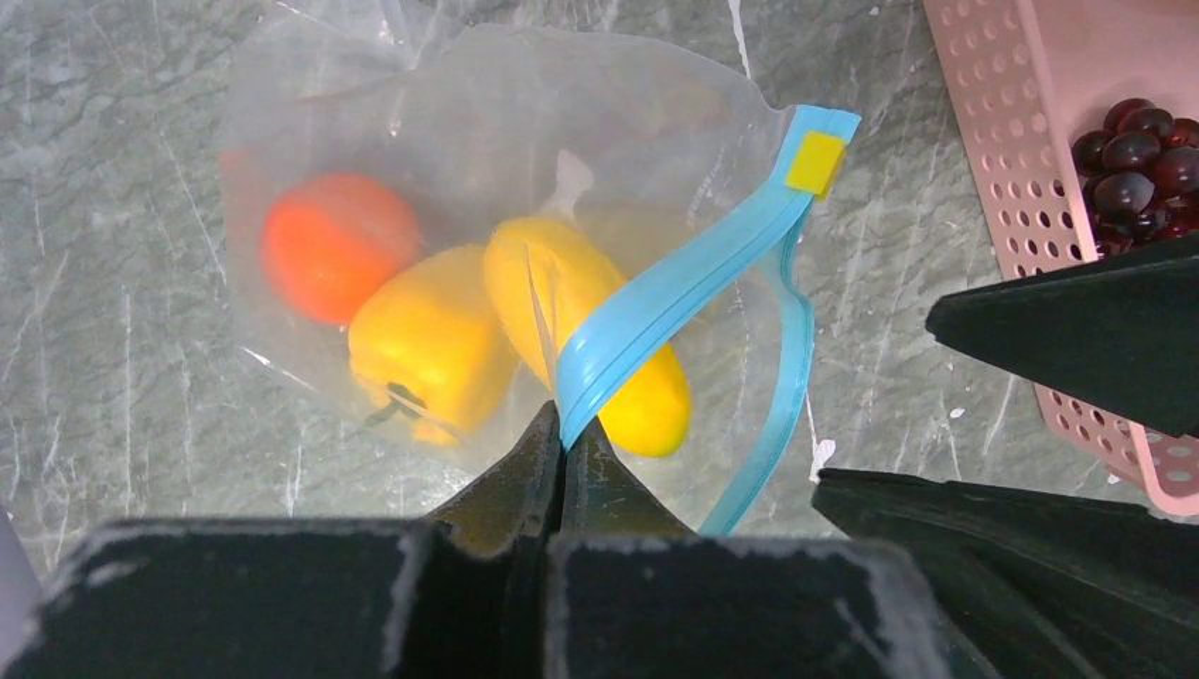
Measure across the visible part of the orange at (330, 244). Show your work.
Real size: about 7.6 cm
Edge pixels: (278, 294), (389, 189)
Apparent size = sqrt((389 - 278)^2 + (294 - 189)^2) = 153 px
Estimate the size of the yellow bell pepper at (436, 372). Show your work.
Real size: about 8.1 cm
Edge pixels: (405, 272), (458, 442)
Apparent size = sqrt((458 - 405)^2 + (442 - 272)^2) = 178 px
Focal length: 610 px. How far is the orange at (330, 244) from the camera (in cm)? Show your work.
Distance = focal length * real size / apparent size = 610 * 7.6 / 153 = 30.3 cm
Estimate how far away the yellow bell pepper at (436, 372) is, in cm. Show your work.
Distance = focal length * real size / apparent size = 610 * 8.1 / 178 = 27.8 cm
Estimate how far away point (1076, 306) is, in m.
0.144
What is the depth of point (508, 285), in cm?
26.2
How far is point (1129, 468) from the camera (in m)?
0.291
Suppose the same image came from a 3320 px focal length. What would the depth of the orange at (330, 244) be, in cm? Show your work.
Distance = focal length * real size / apparent size = 3320 * 7.6 / 153 = 164.9 cm
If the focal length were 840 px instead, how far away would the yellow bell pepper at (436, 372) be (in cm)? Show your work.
Distance = focal length * real size / apparent size = 840 * 8.1 / 178 = 38.2 cm
